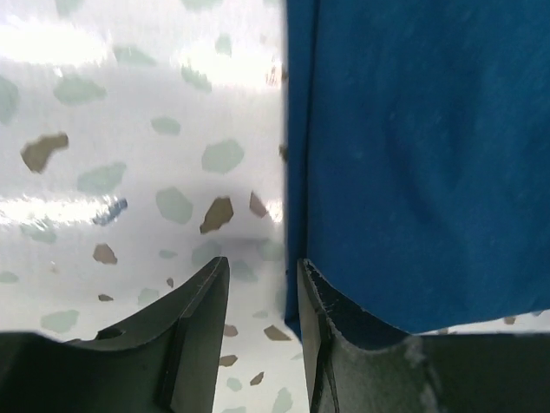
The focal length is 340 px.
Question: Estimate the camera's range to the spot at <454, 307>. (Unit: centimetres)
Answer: ~21.6 cm

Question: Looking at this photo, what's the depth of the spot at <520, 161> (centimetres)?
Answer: ~19.5 cm

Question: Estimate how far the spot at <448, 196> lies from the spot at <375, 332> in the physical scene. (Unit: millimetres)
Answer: ~143 mm

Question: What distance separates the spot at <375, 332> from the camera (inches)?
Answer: ~2.8 in

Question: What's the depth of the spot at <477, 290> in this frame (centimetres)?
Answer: ~21.8 cm

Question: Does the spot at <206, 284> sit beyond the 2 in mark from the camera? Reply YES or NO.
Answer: YES

